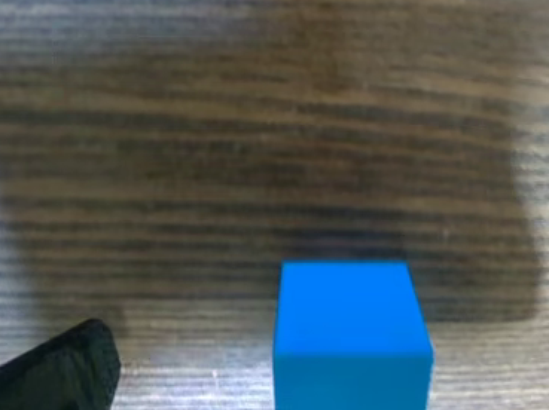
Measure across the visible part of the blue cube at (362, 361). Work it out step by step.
Physical size ≈ 2.5 cm
Opposite edges: (273, 361), (433, 361)
Size in the image = 433 - 273 = 160 px
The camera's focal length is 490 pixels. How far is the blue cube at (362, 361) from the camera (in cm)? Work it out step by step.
Distance = focal length · physical size / size in the image = 490 · 2.5 / 160 = 7.7 cm
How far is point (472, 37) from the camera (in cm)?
8.3
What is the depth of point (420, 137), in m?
0.088
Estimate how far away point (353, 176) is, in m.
0.091
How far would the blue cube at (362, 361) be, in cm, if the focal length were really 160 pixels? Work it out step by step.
Distance = focal length · physical size / size in the image = 160 · 2.5 / 160 = 2.5 cm
